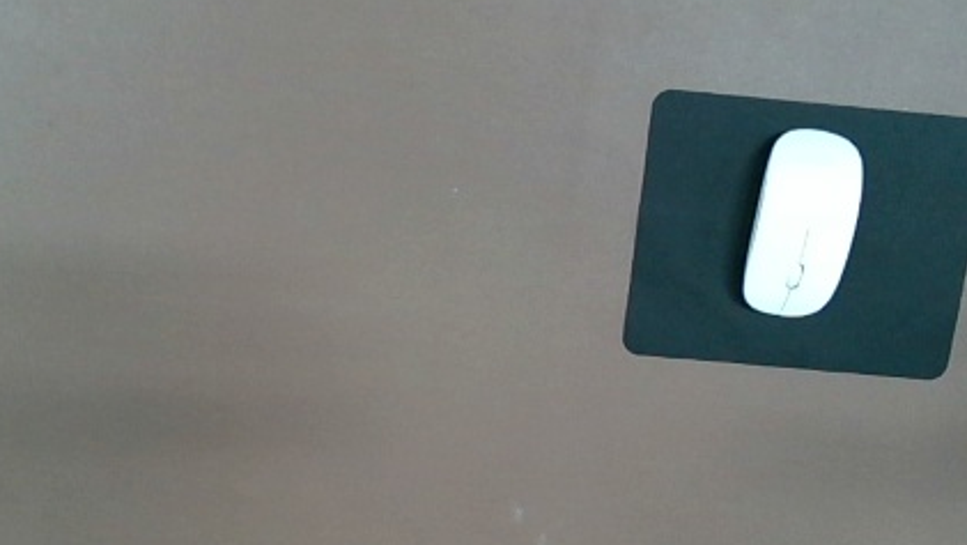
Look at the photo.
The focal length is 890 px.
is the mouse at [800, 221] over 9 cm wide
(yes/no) no
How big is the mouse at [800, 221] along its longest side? approx. 11.1 cm
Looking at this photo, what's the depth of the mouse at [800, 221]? approx. 52.0 cm
